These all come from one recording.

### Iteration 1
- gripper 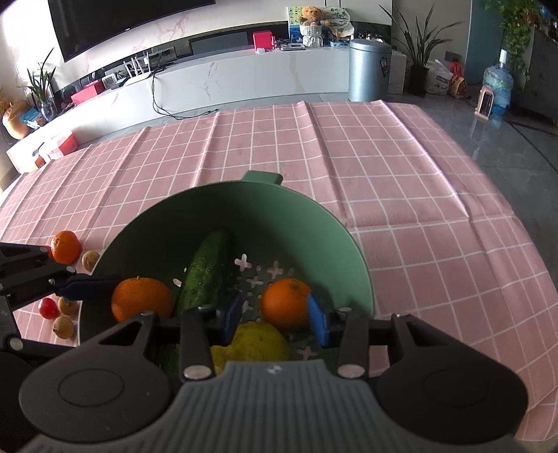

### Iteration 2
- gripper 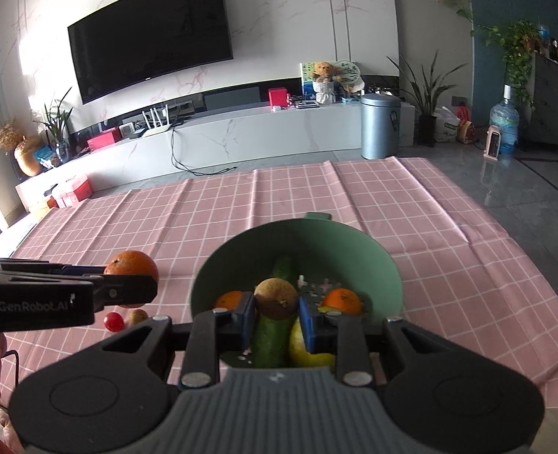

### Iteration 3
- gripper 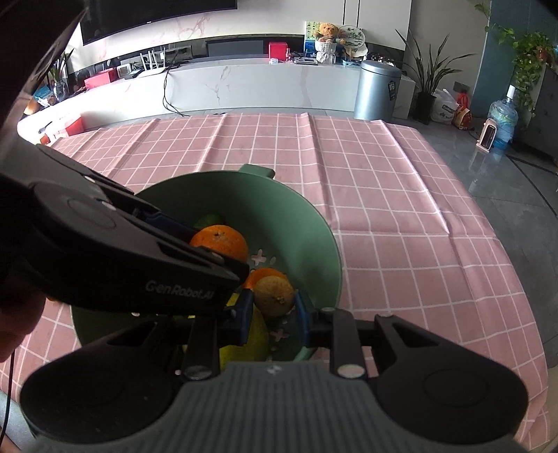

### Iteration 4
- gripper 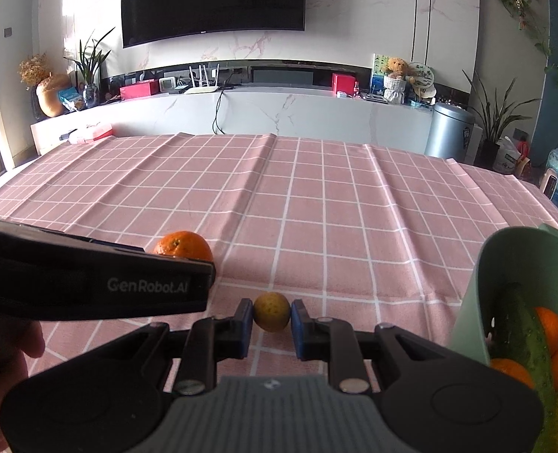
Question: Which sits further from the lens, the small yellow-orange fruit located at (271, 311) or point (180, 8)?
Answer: point (180, 8)

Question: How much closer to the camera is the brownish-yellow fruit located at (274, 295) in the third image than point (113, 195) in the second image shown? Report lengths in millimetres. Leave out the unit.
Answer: 522

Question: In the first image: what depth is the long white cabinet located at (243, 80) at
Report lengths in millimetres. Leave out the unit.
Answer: 1411

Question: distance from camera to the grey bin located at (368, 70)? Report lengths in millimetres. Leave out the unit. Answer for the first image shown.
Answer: 1169

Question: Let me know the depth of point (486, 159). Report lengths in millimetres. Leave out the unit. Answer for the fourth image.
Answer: 1510

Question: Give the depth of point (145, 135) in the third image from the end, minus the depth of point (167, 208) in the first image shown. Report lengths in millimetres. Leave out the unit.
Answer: 1482

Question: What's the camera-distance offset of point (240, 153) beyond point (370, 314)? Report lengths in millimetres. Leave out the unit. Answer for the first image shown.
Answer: 254

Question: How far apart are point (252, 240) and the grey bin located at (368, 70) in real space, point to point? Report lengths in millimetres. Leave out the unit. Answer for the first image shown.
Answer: 1414

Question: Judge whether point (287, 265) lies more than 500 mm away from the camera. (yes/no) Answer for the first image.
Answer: no

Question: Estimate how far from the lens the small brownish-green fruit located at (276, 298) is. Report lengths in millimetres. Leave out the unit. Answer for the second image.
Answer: 140

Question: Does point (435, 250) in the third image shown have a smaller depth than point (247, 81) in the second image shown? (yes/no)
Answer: yes

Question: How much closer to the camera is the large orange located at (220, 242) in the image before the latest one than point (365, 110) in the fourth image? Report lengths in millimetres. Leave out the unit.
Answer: 1290

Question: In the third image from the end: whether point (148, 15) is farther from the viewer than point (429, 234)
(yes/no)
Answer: yes

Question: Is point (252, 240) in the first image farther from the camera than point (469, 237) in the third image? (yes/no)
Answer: no

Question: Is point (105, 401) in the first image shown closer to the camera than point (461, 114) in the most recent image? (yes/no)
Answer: yes

